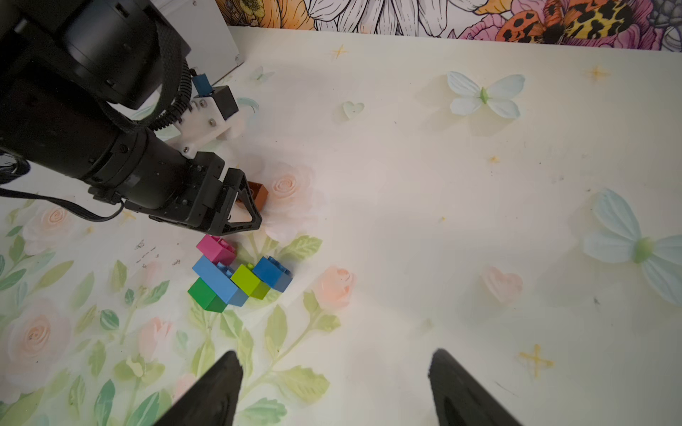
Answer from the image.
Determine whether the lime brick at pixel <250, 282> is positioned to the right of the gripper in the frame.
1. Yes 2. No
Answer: 2
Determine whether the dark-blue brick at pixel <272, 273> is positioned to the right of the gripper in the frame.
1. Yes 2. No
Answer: 2
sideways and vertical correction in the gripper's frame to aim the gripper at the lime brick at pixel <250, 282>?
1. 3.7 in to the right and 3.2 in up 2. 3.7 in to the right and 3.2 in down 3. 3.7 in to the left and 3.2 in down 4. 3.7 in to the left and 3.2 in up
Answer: 3
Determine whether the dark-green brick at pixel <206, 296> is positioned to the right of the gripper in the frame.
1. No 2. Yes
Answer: 1
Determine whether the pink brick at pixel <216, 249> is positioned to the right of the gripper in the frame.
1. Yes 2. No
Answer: 2
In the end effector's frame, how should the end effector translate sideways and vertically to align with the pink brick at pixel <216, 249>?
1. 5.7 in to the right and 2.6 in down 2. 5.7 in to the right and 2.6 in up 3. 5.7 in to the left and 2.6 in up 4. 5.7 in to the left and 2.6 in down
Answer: 4
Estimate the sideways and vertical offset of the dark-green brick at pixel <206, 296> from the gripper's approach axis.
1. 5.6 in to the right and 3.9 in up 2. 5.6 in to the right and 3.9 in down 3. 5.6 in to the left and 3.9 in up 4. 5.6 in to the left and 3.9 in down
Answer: 4
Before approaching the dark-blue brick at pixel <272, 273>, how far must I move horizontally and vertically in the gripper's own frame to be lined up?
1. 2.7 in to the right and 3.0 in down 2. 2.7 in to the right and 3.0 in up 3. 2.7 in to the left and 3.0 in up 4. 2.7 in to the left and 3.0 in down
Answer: 4
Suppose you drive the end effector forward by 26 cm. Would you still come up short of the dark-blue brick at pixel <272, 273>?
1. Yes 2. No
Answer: 2
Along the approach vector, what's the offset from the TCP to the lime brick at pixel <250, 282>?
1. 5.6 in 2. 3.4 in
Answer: 1
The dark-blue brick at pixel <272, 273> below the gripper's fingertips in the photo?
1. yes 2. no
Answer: 2
